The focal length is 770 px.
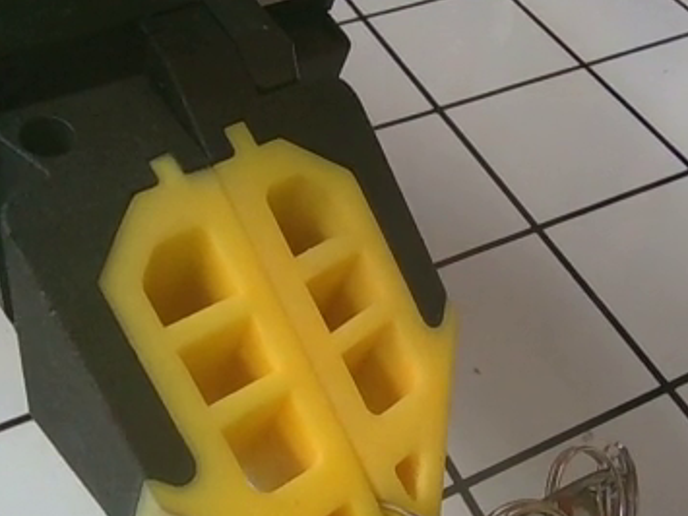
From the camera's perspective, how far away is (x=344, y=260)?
0.348 feet

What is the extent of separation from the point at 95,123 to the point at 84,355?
29 millimetres

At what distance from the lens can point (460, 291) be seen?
1.132 ft

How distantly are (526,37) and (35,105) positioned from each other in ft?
1.392

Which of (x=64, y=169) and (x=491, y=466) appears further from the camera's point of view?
(x=491, y=466)

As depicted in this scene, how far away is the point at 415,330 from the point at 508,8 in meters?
0.434

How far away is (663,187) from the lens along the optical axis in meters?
0.388

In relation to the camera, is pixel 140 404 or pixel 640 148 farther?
pixel 640 148

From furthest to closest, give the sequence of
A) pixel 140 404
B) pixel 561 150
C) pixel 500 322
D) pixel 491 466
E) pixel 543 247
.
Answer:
pixel 561 150 > pixel 543 247 > pixel 500 322 > pixel 491 466 > pixel 140 404

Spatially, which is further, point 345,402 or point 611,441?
point 611,441

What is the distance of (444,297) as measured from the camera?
0.112m

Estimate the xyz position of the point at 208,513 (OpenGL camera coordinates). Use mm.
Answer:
(-16, -30, -89)

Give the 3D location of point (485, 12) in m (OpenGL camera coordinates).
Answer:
(0.091, 0.157, -0.492)

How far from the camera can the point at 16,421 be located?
12.02 inches

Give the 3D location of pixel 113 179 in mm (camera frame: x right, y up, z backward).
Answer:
(-28, 9, -94)

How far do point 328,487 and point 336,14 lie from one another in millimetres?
435

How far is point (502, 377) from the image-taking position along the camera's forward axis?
0.315 m

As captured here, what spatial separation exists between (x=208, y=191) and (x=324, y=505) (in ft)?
0.139

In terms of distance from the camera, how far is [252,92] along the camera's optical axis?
0.345 feet

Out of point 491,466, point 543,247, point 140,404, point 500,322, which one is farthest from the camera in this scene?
point 543,247

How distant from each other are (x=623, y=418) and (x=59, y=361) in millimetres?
259

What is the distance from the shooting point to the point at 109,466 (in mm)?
98

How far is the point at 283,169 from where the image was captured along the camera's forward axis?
0.343 ft
